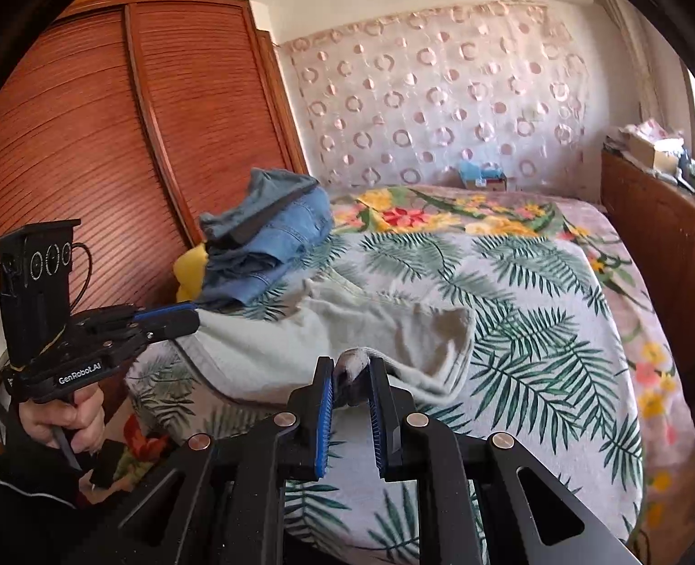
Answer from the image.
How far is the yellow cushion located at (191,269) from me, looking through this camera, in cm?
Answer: It's roughly 72.2 centimetres from the lens.
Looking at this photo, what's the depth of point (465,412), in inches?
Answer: Approximately 8.2 inches.
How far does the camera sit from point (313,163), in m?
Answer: Estimated at 2.261 metres.
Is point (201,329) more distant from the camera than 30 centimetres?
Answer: no
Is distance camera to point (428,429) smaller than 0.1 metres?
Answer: yes
